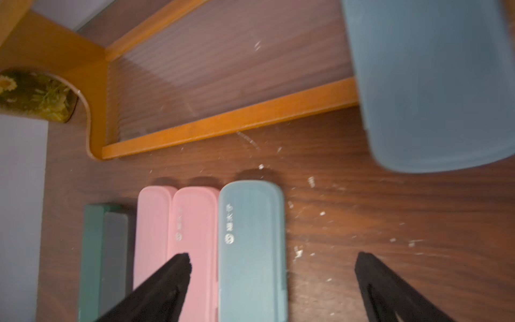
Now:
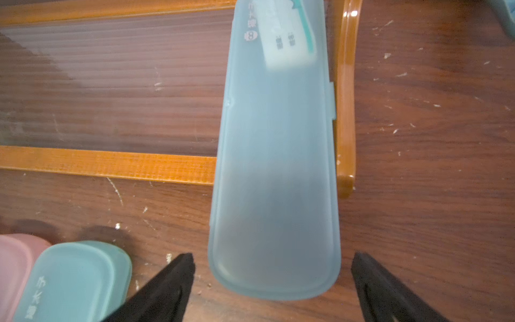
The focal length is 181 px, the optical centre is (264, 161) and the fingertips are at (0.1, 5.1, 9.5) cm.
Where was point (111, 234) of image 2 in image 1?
[258, 173]
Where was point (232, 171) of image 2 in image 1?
[371, 76]
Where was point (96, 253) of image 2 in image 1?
[259, 183]
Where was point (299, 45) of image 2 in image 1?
out of view
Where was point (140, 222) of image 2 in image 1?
[278, 159]
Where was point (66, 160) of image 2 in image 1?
[215, 124]
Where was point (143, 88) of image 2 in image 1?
[245, 52]
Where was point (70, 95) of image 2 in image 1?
[190, 81]
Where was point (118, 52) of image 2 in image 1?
[213, 31]
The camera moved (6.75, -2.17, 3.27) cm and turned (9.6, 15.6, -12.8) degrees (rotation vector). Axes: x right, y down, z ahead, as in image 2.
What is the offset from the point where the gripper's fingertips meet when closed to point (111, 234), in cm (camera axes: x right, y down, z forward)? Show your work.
In image 1: (258, 173)
Lens distortion: small
Corrected for the turn = (258, 173) rotated by (-9.6, -15.6, 12.8) degrees = (200, 198)
Shift in x = 200 - 111 = 89 px
Pixels from centre = 200 - 264 = -64 px
Depth = (focal length · move right - pixels from centre · move ahead) / shift = (181 · 6.75 - (-64) · 3.27) / 89 = (1221.75 - (-209.28)) / 89 = 1431.03 / 89 = 16.1 cm
Right of the camera ≈ -13.7 cm
Down from the camera ≈ 6.1 cm
From the fingertips = (right, down, depth) - fingertips = (-13.7, 6.1, 16.1) - (0.1, 5.1, 9.5) = (-13.8, 1.0, 6.6) cm
Between the fingers? no
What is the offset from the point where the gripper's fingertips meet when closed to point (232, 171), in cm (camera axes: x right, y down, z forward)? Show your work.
In image 1: (371, 76)
Lens distortion: small
Corrected for the turn = (371, 76) rotated by (-9.6, -15.6, 12.8) degrees = (319, 134)
Shift in x = 319 - 232 = 87 px
Pixels from centre = 319 - 264 = 55 px
Depth = (focal length · move right - pixels from centre · move ahead) / shift = (181 · 6.75 - 55 · 3.27) / 87 = (1221.75 - 179.85) / 87 = 1041.9 / 87 = 12.0 cm
Right of the camera = (x - centre x) · depth / focal length = (232 - 264) · 12.0 / 181 = -2.1 cm
Down from the camera = (y - centre y) · depth / focal length = (171 - 161) · 12.0 / 181 = 0.7 cm
From the fingertips = (right, down, depth) - fingertips = (-2.1, 0.7, 12.0) - (0.1, 5.1, 9.5) = (-2.2, -4.4, 2.5) cm
Between the fingers? no
